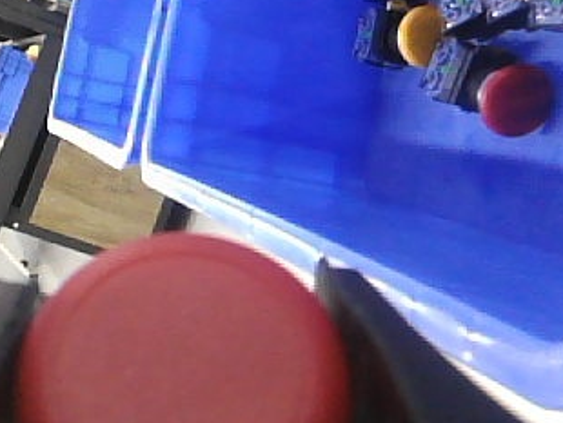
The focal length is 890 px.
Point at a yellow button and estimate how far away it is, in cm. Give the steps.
Position in the image: (418, 35)
Endpoints: (407, 59), (433, 5)
Apparent span = √((433 - 407)² + (59 - 5)²) = 60 px
Physical span ≈ 3.6 cm
Depth = focal length × physical span / apparent span = 890 × 3.6 / 60 = 53.4 cm
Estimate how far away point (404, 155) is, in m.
0.581
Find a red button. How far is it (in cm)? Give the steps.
Position in the image: (186, 376)
Endpoints: (17, 393), (347, 393)
Apparent span = 347 - 17 = 330 px
Physical span ≈ 3.6 cm
Depth = focal length × physical span / apparent span = 890 × 3.6 / 330 = 9.7 cm
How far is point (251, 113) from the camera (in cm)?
60.1
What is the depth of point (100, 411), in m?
0.095
